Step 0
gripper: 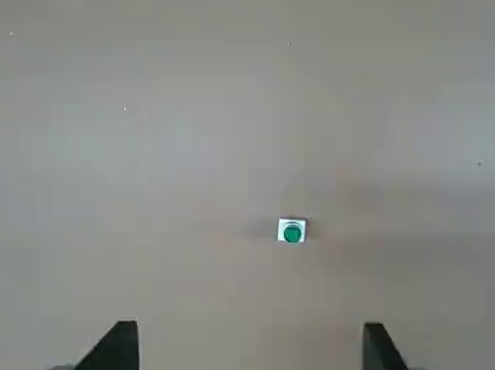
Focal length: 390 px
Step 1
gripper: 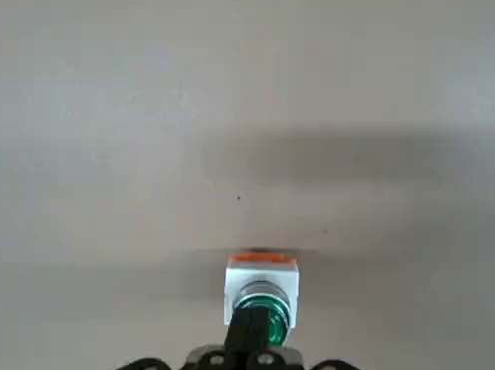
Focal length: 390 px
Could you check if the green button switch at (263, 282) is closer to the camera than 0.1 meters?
Nope

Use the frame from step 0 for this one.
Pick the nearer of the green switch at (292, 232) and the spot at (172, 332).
green switch at (292, 232)

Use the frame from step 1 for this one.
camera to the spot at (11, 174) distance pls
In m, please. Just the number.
0.230

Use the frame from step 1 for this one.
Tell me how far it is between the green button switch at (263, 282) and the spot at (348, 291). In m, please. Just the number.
0.073

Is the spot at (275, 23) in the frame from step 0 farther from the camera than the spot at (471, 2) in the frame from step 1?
Yep

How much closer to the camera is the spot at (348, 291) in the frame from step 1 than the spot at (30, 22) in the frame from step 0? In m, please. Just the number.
0.363

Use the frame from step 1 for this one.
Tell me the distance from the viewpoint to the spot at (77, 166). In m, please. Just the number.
0.228

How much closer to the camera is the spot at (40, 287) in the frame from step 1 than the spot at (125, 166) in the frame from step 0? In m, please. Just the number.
0.354

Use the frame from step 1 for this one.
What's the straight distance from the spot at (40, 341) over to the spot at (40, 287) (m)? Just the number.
0.036

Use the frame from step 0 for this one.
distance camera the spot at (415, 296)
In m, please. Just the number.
0.566

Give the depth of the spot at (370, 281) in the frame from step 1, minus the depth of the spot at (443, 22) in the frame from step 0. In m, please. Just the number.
-0.315

